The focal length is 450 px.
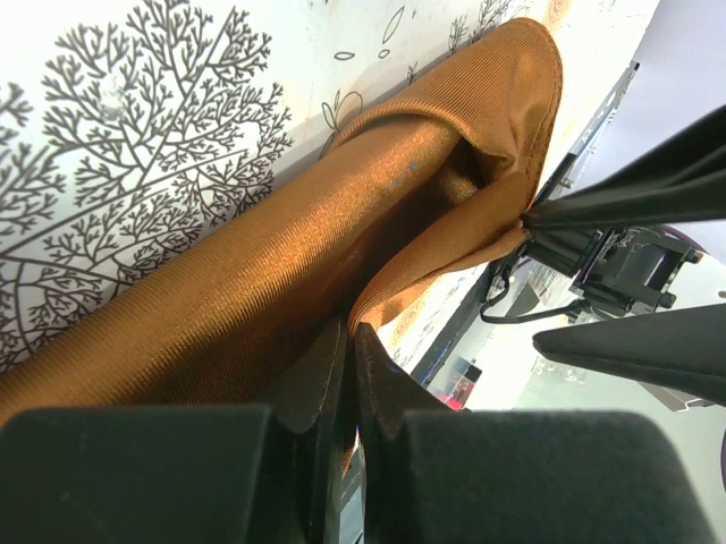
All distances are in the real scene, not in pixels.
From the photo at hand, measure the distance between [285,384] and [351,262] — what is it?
0.046 metres

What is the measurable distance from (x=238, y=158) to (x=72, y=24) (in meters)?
0.035

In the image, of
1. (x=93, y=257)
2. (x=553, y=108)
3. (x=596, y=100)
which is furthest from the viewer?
(x=596, y=100)

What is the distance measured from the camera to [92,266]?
6.9 centimetres

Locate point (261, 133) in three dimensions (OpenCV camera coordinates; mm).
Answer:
(-18, -27, 84)

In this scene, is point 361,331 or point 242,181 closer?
point 242,181

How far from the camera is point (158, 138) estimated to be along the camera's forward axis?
0.221ft

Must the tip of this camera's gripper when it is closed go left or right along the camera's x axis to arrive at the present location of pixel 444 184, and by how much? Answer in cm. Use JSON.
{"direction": "right", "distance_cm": 3.2}

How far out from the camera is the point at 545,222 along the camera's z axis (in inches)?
5.30

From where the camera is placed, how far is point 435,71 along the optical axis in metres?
0.116

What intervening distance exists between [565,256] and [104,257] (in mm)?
467

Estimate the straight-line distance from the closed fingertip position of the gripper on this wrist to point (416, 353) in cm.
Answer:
18.9

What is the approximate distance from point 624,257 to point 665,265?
0.033m

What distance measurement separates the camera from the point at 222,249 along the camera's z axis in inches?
3.19

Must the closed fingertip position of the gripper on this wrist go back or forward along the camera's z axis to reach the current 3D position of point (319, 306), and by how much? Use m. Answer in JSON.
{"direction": "back", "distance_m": 0.028}

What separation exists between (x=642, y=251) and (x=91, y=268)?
1.517 feet

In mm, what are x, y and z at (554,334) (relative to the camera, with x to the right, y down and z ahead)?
(71, 21, 158)

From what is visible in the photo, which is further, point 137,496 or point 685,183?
point 685,183

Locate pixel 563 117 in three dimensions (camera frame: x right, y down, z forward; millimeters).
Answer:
(161, -123, 341)

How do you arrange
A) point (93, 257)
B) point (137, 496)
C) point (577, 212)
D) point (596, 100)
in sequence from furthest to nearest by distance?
point (596, 100)
point (577, 212)
point (93, 257)
point (137, 496)

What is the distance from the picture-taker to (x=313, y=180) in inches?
3.71

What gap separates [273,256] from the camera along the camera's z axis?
0.281 feet

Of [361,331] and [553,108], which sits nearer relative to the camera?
[361,331]

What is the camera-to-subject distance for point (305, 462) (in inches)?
1.91

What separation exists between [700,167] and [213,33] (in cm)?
12.9

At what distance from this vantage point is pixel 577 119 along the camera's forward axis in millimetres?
409

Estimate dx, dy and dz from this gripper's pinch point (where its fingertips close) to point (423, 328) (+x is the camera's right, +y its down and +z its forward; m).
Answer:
(0.048, 0.017, 0.152)
